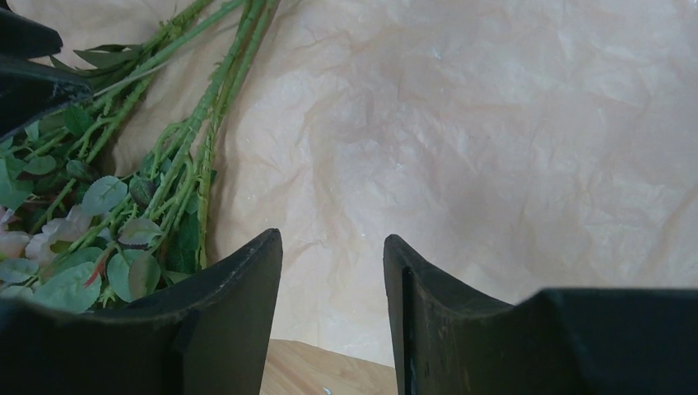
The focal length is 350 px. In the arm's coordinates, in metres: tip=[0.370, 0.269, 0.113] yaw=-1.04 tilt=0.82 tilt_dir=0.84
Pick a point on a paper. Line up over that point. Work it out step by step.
Paper: pixel (471, 125)
Where the gripper would land: (381, 208)
Offset right in the image ≈ 0.055 m
Offset up in the image ≈ 0.051 m
Image right, in the arm's axes = (cos(yaw), sin(yaw)) = (cos(-1.04), sin(-1.04)) = (0.506, -0.862)
Image up, in the arm's axes = (-sin(yaw), cos(yaw)) = (0.862, 0.506)
Move = offset right × image right + offset up × image up = 0.055 × (0.506, -0.862) + 0.051 × (0.862, 0.506) = (0.072, -0.022) m
New position = tip + move = (0.370, 0.269) + (0.072, -0.022) = (0.442, 0.247) m
Distance to move = √(0.072² + (-0.022)²) = 0.075 m
Lined up before the move (within 0.02 m)? 0.075 ≥ 0.02, so no
